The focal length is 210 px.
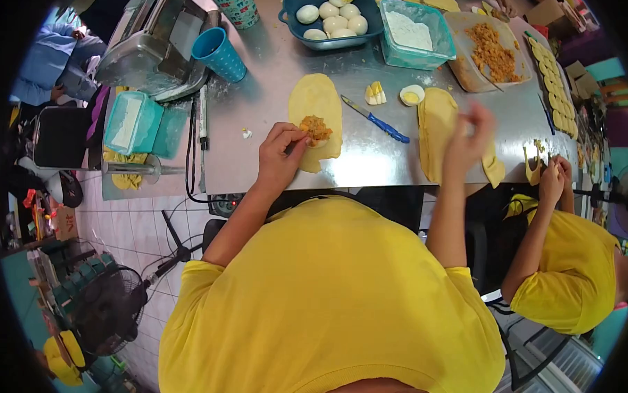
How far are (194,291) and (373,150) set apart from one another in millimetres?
369

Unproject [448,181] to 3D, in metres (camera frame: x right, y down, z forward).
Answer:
(0.196, -0.022, 0.268)

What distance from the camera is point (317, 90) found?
37.1cm

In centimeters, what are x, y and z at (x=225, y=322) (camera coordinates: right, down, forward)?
(-7.8, 10.9, 15.2)

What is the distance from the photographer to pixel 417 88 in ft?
1.113

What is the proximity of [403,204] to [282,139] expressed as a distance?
360 millimetres

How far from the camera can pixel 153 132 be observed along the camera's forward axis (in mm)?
383

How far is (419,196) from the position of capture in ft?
1.740

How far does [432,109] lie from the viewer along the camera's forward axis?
34.4 cm

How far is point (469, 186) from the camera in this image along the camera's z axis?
46.4 cm

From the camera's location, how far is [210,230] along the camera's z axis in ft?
1.532

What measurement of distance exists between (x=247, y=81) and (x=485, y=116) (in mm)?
538

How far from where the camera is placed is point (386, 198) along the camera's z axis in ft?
1.699

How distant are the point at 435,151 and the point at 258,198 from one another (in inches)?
13.19

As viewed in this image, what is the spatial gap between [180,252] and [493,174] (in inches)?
55.66

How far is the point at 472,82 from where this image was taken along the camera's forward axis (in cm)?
32.3

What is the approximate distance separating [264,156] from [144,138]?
318mm

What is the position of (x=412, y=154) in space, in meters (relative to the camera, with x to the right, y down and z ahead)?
(0.191, -0.081, 0.378)
